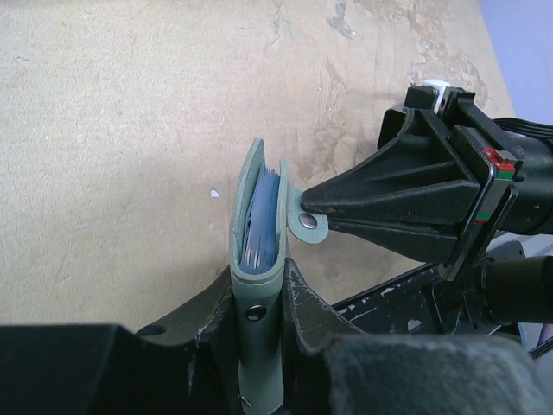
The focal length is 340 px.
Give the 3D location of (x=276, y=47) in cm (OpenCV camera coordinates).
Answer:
(-0.4, -13.5, 27.8)

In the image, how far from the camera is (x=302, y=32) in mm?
300

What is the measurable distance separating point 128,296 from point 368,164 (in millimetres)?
150

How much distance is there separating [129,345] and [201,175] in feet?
0.629

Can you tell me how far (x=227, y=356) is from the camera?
81mm

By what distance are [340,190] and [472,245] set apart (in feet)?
0.248

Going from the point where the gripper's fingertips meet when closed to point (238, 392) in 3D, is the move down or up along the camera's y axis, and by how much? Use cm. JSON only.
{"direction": "down", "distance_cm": 3.4}

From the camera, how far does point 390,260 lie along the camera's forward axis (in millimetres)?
300

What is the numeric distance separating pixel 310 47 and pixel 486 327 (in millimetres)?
322

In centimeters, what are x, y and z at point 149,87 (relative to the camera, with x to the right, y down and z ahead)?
(-8.4, -7.8, 21.2)

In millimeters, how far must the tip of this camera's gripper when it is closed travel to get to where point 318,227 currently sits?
33

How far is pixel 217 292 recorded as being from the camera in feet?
0.332

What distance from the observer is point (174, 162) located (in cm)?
21.1

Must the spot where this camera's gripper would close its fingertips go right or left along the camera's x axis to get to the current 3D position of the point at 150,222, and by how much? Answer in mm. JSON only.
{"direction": "left", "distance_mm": 68}

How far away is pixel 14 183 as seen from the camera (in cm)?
16.4

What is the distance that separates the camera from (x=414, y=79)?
0.384 meters

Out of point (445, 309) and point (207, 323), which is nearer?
point (207, 323)

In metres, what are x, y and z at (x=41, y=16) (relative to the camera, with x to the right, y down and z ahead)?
(-0.135, -0.109, 0.187)

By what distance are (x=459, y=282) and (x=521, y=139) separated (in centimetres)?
18.3

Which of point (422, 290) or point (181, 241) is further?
point (422, 290)

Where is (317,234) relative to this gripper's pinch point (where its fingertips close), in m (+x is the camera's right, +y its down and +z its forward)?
(0.025, -0.013, 0.011)

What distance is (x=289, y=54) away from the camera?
0.285 m

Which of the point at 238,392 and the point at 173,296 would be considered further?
the point at 173,296

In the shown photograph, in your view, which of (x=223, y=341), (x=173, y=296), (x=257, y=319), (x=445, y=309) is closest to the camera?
(x=223, y=341)

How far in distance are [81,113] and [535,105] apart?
614 mm

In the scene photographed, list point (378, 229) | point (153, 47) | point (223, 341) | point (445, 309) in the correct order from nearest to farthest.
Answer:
point (223, 341) → point (378, 229) → point (153, 47) → point (445, 309)

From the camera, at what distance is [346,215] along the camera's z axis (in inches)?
6.50
